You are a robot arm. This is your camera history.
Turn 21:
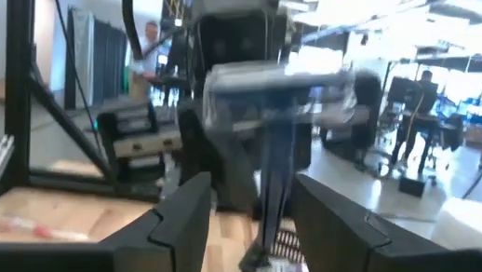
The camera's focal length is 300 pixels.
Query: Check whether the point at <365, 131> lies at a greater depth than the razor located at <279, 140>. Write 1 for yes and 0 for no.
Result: 1
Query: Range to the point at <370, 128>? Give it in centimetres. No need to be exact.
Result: Maybe 21 centimeters.
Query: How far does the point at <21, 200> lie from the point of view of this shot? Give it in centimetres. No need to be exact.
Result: Maybe 56 centimeters.
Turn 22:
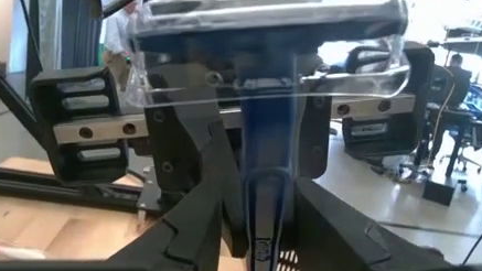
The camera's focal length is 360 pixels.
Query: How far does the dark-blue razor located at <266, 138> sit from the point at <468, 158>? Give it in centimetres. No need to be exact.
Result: I get 520 centimeters.
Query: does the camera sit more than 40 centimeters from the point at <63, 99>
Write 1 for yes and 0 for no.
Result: 0
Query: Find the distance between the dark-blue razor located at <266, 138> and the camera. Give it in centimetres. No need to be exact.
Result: Around 8 centimeters.
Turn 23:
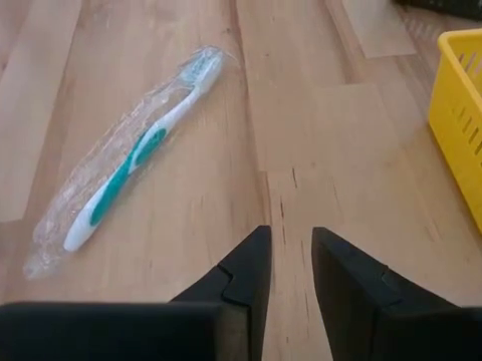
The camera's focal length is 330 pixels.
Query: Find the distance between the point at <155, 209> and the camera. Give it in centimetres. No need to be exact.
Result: It's 19 centimeters away.
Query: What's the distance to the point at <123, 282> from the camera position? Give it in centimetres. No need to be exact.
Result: About 17 centimeters.
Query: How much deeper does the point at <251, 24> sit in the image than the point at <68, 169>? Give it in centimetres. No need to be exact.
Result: I'd say 6 centimeters.
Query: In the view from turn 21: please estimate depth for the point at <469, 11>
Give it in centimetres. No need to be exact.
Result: 422 centimeters from the camera.
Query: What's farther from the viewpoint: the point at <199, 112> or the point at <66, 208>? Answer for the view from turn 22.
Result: The point at <66, 208> sits farther back.
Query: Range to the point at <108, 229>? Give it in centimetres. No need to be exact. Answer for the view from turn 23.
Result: The point at <108, 229> sits about 19 centimeters away.
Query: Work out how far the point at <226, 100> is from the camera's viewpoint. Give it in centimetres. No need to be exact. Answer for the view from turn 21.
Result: About 9 centimeters.
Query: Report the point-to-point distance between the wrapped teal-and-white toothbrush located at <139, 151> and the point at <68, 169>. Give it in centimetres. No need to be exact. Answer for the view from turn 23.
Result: Somewhere around 5 centimeters.
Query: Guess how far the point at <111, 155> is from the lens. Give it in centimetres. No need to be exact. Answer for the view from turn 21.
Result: Estimated at 19 centimeters.
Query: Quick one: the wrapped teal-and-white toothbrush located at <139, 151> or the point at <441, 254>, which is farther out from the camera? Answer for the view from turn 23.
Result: It's the wrapped teal-and-white toothbrush located at <139, 151>.
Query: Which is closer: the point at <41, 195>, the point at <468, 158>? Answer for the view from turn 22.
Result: It's the point at <41, 195>.
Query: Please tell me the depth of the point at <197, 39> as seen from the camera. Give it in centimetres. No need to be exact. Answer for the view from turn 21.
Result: The depth is 18 centimeters.
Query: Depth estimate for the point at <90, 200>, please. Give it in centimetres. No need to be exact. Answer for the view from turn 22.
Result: 61 centimeters.
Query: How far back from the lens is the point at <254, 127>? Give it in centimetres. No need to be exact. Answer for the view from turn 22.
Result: Roughly 8 centimeters.
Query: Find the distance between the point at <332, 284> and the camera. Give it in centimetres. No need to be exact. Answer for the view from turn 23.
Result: It's roughly 8 centimeters from the lens.
